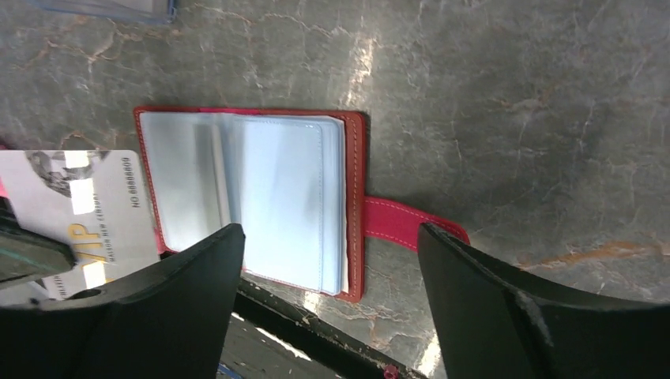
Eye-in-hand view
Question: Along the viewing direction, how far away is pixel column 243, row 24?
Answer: 17.3 centimeters

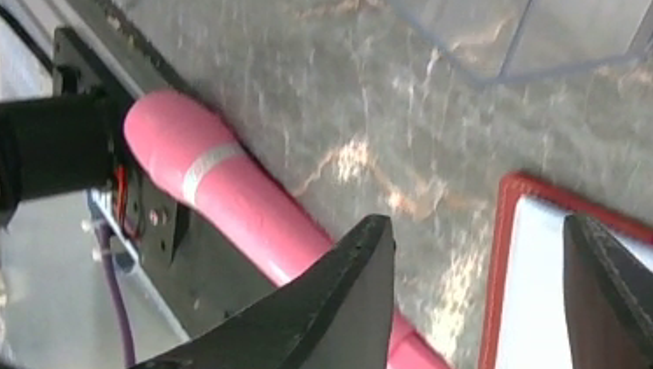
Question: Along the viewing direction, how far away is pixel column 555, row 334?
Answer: 22.8 centimeters

